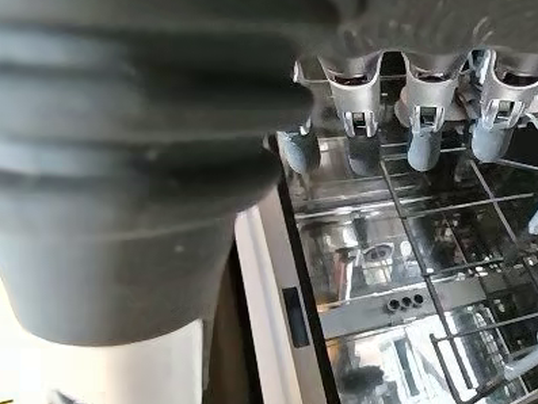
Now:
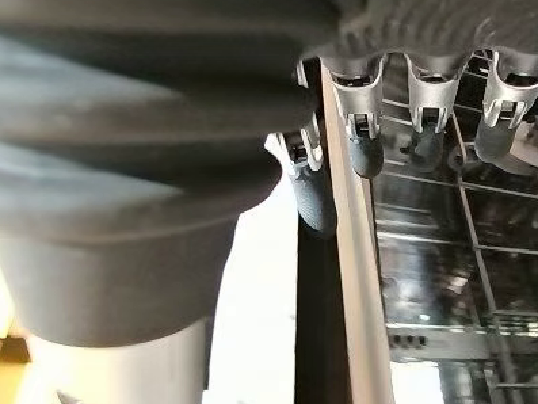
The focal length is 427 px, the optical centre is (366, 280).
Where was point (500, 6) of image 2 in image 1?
on the gripper
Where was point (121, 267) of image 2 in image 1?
on the gripper
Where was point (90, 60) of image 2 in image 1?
on the gripper
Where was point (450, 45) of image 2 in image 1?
on the gripper
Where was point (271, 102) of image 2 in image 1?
on the gripper
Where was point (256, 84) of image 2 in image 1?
on the gripper
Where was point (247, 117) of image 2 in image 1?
on the gripper
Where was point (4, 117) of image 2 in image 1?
on the gripper
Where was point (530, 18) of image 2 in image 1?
on the gripper
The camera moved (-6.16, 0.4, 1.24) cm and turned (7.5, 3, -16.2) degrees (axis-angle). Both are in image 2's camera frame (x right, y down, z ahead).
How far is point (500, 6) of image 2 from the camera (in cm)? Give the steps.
Match in image 1: it moves with the camera, so can't triangulate
Estimated depth ≈ 7.6 cm
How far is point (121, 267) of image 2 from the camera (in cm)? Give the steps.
Match in image 1: it moves with the camera, so can't triangulate
Estimated depth ≈ 5.3 cm
